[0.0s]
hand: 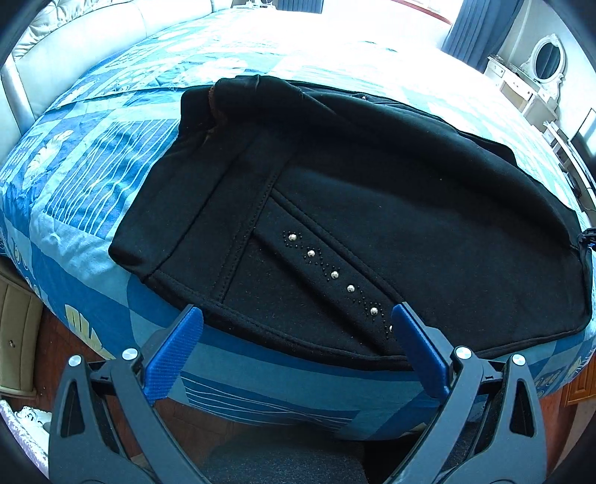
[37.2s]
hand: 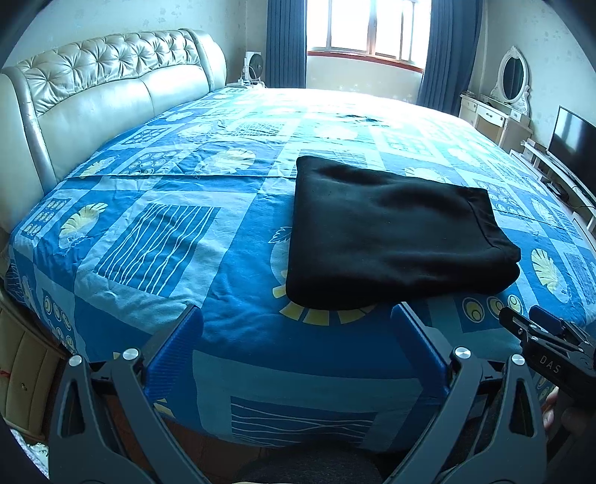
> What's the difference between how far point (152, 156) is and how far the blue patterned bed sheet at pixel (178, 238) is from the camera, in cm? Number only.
22.5
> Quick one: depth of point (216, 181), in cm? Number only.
38.3
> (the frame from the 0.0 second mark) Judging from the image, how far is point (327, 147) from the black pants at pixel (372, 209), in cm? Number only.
6.6
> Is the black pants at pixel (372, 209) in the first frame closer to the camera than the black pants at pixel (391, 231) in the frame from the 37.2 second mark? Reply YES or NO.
YES
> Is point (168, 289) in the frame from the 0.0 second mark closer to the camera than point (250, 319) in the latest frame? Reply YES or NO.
YES
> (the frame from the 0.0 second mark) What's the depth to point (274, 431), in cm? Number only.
17.0
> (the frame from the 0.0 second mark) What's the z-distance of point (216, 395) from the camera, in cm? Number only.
14.6
